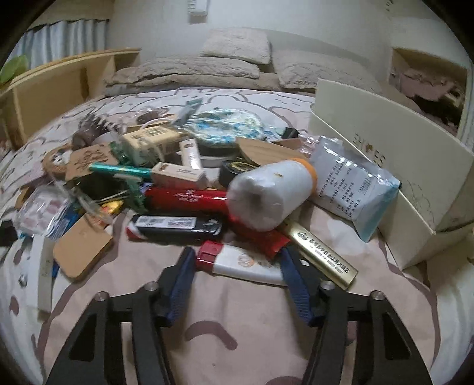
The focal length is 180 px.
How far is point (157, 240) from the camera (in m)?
0.13
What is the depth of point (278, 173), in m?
0.12
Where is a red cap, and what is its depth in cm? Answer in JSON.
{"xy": [209, 250], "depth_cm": 12.1}
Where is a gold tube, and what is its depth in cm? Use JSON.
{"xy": [326, 261], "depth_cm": 11.4}
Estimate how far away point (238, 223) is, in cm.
13.7
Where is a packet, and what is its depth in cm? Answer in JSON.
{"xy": [352, 189], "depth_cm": 14.4}
